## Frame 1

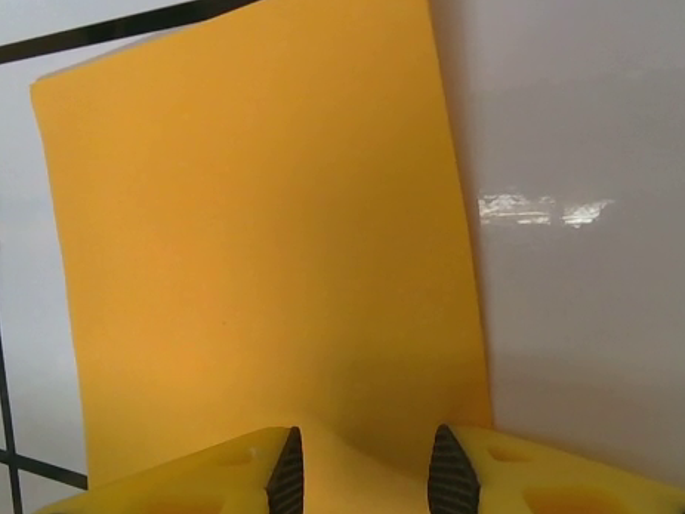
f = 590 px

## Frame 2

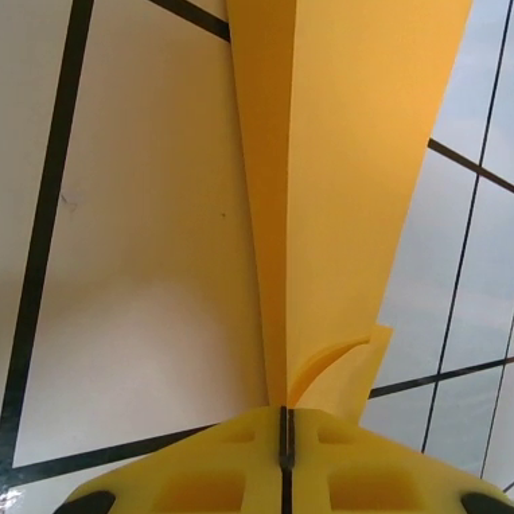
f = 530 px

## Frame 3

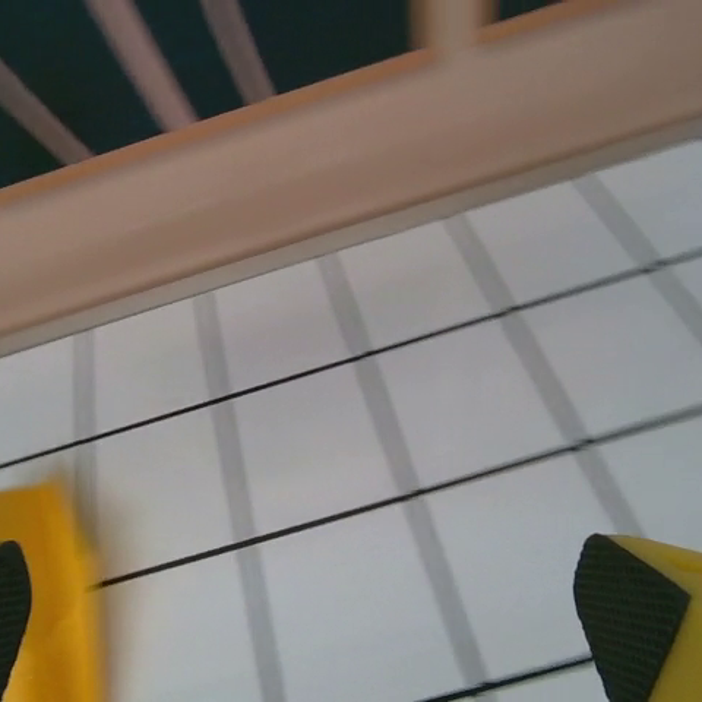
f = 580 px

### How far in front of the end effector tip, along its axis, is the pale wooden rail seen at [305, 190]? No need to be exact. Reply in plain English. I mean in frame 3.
Counting only the direction the gripper points, the pale wooden rail seen at [305, 190] is ahead of the jaw tips by 377 mm.

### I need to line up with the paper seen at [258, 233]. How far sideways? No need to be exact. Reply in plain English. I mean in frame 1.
The left/right gap between the gripper fingers and the paper seen at [258, 233] measures 20 mm to the left.

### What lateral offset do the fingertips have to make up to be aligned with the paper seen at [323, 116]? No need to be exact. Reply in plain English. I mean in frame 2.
I need to move sideways to line up with the paper seen at [323, 116], and the move is 10 mm to the right.

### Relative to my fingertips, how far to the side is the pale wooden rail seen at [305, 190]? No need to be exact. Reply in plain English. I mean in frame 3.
The TCP must translate sideways to align with the pale wooden rail seen at [305, 190], by 8 mm to the right.

